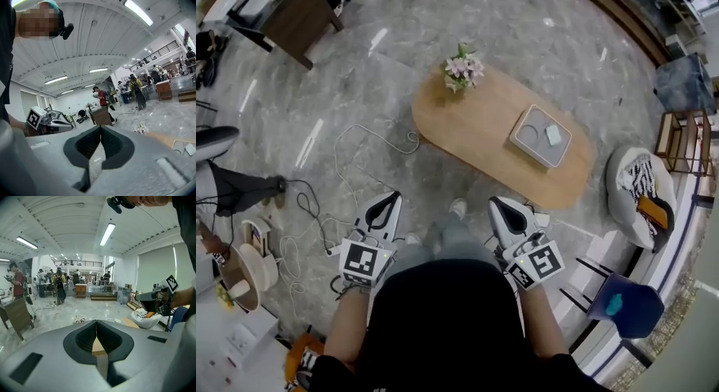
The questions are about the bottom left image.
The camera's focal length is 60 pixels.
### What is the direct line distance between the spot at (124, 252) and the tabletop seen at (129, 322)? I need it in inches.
around 154.2 inches

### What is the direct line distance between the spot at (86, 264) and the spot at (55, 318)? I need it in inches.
around 193.2 inches

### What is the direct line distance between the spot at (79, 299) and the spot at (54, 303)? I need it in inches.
around 49.7 inches

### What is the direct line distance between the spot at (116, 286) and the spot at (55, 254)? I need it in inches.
around 186.1 inches

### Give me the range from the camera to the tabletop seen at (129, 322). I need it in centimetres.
around 83.9 centimetres

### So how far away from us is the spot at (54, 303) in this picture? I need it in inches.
around 86.3 inches

